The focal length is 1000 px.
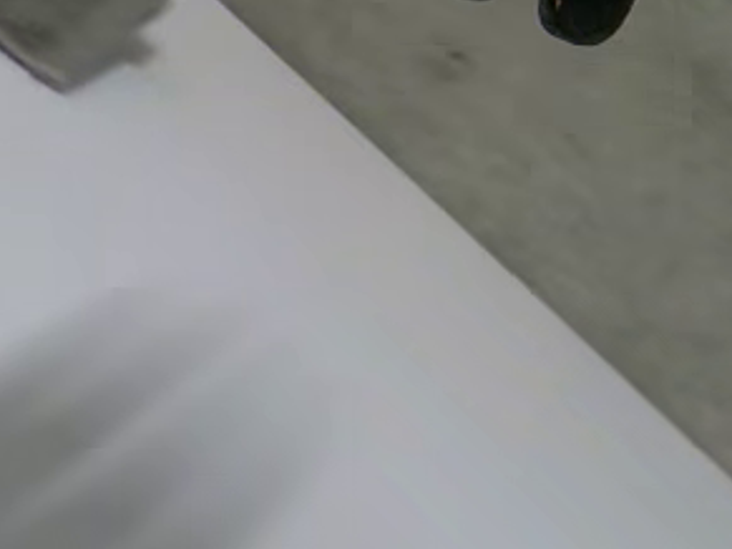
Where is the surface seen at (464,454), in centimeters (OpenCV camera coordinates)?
(4.0, 7.6, 43.9)

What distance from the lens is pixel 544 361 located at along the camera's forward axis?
577 mm

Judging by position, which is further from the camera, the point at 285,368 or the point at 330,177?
the point at 330,177

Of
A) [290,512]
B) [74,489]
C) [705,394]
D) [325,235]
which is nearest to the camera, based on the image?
[74,489]

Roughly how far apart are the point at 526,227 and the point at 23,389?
0.406 metres

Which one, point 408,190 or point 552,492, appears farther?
point 408,190

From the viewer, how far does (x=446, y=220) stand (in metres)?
0.644

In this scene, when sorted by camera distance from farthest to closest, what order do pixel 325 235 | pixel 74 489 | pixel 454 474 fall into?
pixel 325 235
pixel 454 474
pixel 74 489

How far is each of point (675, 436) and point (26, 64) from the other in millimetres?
429

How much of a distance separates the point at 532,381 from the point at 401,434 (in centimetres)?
14.6

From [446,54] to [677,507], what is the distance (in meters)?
0.287

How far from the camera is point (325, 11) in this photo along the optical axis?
643mm

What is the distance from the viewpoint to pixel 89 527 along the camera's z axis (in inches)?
10.73

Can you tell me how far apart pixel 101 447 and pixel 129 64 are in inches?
10.51

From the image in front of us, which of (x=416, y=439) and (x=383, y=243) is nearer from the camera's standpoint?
(x=416, y=439)

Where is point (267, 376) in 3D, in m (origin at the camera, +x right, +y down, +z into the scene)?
(-0.038, 0.039, 0.385)

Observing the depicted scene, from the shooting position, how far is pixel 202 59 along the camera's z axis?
569mm

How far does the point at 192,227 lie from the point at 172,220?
0.034ft

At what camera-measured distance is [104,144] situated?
42.8 centimetres

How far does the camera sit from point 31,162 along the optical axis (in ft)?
1.248

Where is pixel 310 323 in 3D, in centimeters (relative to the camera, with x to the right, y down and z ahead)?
(-2.5, 2.1, 43.5)

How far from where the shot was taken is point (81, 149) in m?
0.413

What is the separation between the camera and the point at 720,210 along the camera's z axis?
0.601m
